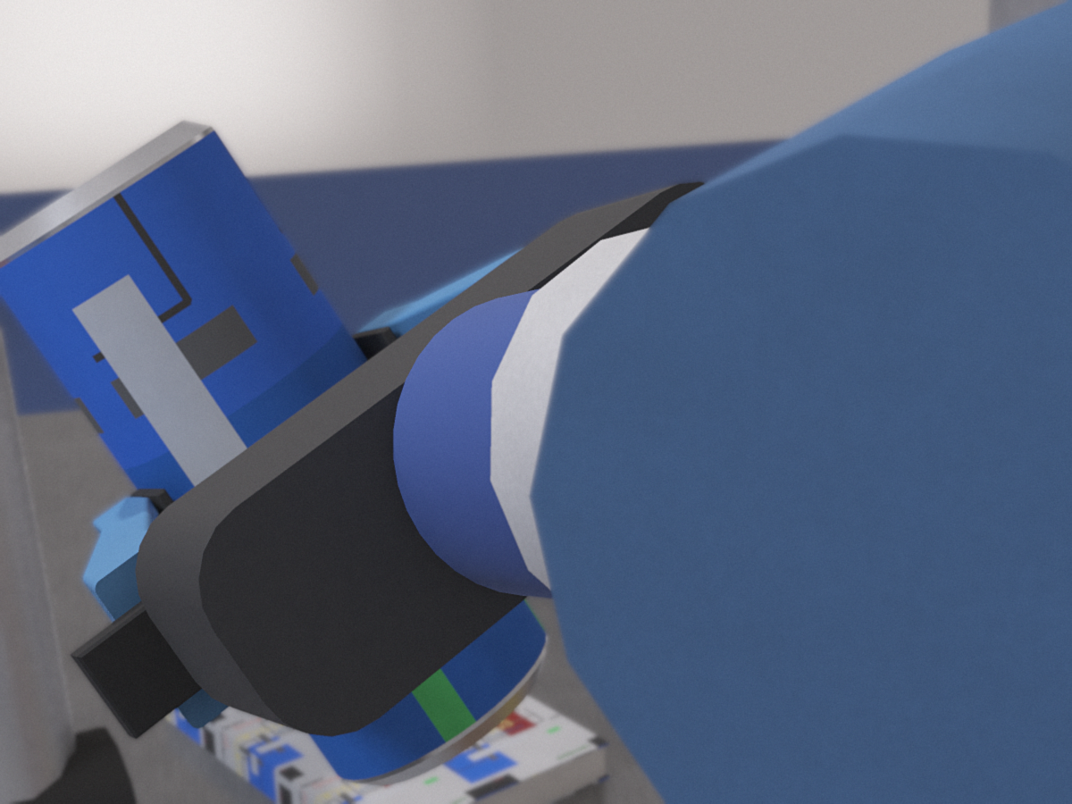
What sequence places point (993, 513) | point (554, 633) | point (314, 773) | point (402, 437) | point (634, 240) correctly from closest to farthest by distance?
point (993, 513) < point (634, 240) < point (402, 437) < point (314, 773) < point (554, 633)

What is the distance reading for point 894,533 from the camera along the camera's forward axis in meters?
0.156

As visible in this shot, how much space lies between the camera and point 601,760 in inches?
38.95

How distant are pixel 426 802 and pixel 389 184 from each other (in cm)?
414.8

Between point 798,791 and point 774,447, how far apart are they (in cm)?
3.1

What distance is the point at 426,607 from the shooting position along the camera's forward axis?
0.286m

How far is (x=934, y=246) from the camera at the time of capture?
5.81 inches

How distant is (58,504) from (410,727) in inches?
39.91

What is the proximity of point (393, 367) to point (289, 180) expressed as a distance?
484.5 cm

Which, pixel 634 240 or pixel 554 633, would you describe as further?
pixel 554 633

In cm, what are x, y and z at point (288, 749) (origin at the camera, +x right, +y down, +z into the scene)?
(-12.4, 17.4, 98.9)

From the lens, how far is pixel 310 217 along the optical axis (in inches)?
185.25

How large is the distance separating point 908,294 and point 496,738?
2.834 feet

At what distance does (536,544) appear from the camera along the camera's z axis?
23.6 centimetres

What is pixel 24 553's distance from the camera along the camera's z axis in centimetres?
62.8

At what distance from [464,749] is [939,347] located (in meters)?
0.260

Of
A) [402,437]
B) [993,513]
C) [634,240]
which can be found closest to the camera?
[993,513]

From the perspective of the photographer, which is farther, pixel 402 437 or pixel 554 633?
pixel 554 633

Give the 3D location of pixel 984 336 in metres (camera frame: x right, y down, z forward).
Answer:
(0.034, -0.005, 0.148)

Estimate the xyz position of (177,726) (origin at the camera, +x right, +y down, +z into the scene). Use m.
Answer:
(-0.191, 0.173, 1.055)

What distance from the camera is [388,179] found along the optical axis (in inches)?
199.34

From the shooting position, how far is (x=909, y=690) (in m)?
0.160
